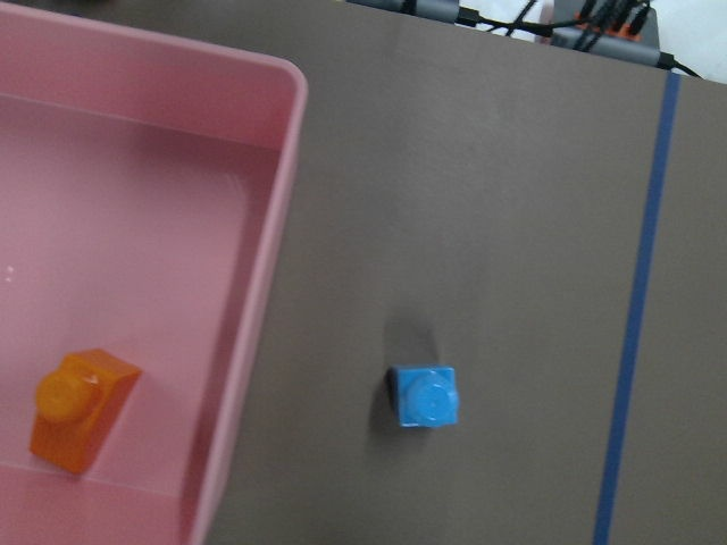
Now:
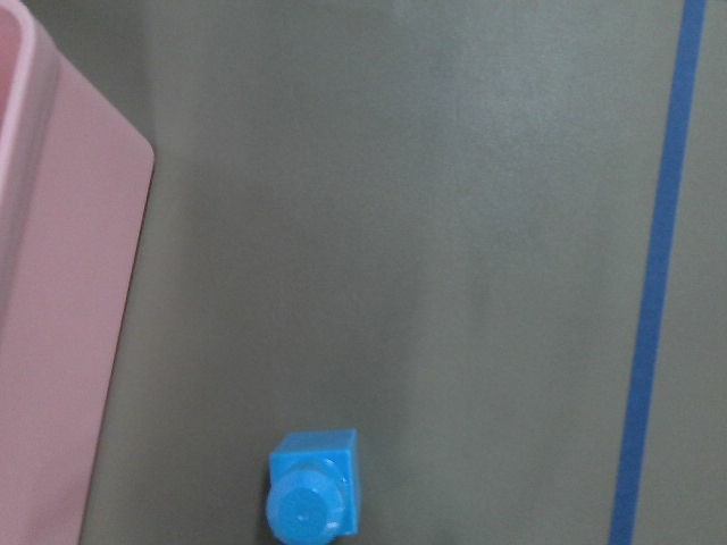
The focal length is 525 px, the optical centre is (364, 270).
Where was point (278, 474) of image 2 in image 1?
[407, 382]
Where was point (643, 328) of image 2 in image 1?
[632, 296]
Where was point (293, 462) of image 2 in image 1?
[417, 375]
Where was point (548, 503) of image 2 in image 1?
[569, 413]
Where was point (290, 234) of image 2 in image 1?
[394, 224]
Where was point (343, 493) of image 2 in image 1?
[454, 392]
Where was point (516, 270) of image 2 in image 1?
[550, 255]
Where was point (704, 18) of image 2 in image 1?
[674, 89]
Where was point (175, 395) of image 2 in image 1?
[310, 338]
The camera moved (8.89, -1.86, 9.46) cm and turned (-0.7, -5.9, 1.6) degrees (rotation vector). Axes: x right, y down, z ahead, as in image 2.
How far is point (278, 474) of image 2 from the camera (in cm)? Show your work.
Same point in image 1: (407, 382)
Lens distortion: small
Without the rotation = (407, 382) rotated by (0.7, 5.9, -1.6) degrees = (465, 375)
Disparity in x = 465 - 278 = 187 px
Pixels from centre = 465 - 364 = 101 px
Depth = (focal length * move right - pixels from centre * move ahead) / disparity = (525 * 8.89 - 101 * 9.46) / 187 = (4667.25 - 955.46) / 187 = 3711.79 / 187 = 19.8 cm
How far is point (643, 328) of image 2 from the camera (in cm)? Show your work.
Same point in image 1: (632, 296)
Lens distortion: small
Without the rotation = (632, 296) rotated by (0.7, 5.9, -1.6) degrees = (705, 282)
Disparity in x = 705 - 643 = 62 px
Pixels from centre = 705 - 364 = 341 px
Depth = (focal length * move right - pixels from centre * move ahead) / disparity = (525 * 8.89 - 341 * 9.46) / 62 = (4667.25 - 3225.86) / 62 = 1441.39 / 62 = 23.2 cm
